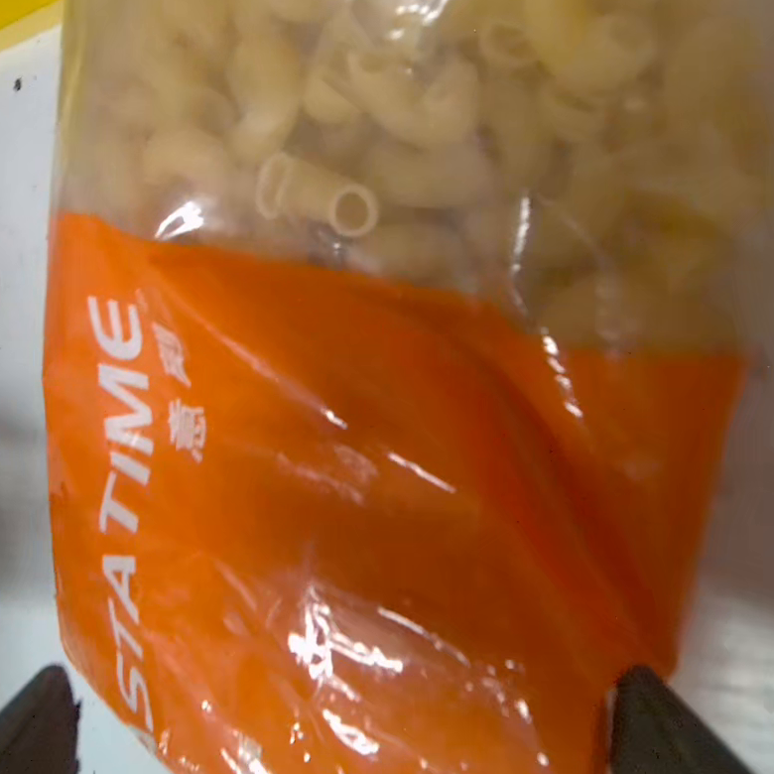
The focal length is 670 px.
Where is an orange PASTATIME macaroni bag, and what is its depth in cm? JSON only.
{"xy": [326, 453], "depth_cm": 11.0}
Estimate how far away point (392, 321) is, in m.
0.111
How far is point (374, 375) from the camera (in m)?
0.109
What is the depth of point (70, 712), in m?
0.093
